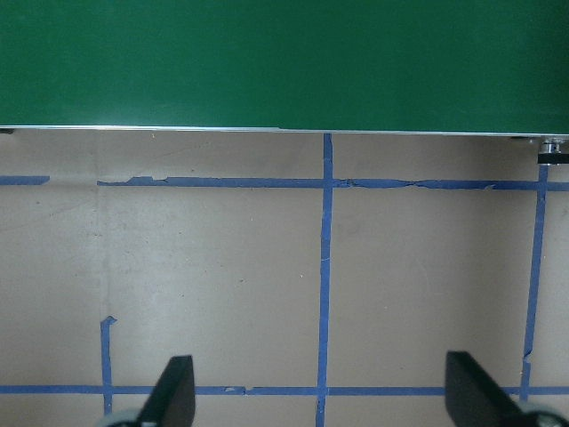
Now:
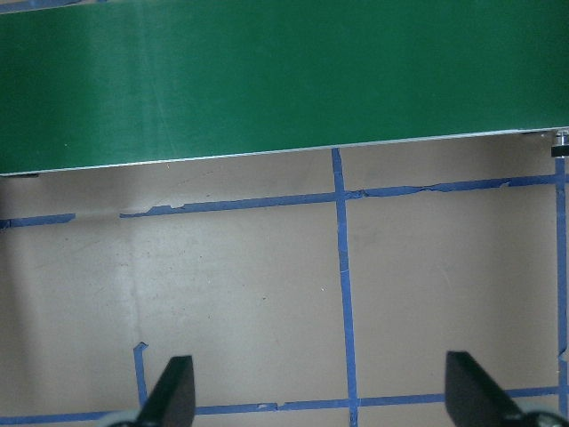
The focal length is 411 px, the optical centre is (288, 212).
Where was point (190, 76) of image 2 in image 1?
[187, 43]
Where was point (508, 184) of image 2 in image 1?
[492, 187]
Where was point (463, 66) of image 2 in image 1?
[464, 63]
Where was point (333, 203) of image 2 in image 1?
[321, 190]
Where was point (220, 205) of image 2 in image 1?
[205, 181]
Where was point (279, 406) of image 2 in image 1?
[247, 391]
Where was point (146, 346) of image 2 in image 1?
[114, 320]
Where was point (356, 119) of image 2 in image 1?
[353, 105]
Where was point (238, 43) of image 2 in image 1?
[241, 13]
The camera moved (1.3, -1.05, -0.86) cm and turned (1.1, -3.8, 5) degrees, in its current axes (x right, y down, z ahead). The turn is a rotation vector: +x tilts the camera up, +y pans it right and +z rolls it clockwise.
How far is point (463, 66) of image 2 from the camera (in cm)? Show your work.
Same point in image 1: (464, 63)
Lens distortion: small
Without the rotation = (464, 63) rotated by (-1.1, 3.8, -5) degrees = (482, 51)
Shift in x = 482 - 463 = 19 px
Pixels from centre = 482 - 288 = 194 px
Depth = (focal length * move right - pixels from centre * move ahead) / shift = (411 * 1.3 - 194 * (-0.86)) / 19 = (534.3 - (-166.84)) / 19 = 701.14 / 19 = 36.9 cm
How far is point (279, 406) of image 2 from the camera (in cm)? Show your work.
Same point in image 1: (247, 391)
Lens distortion: small
Without the rotation = (247, 391) rotated by (-1.1, 3.8, -5) degrees = (290, 402)
Shift in x = 290 - 279 = 11 px
Pixels from centre = 290 - 288 = 2 px
Depth = (focal length * move right - pixels from centre * move ahead) / shift = (411 * 1.3 - 2 * (-0.86)) / 11 = (534.3 - (-1.72)) / 11 = 536.02 / 11 = 48.7 cm
